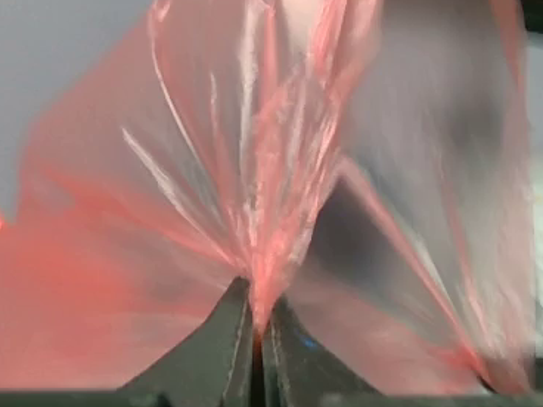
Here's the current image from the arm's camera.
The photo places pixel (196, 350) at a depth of 94 mm.
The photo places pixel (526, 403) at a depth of 34 mm.
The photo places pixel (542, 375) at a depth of 252 mm.
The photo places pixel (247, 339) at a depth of 100 mm.
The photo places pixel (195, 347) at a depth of 96 mm.
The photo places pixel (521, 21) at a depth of 378 mm.
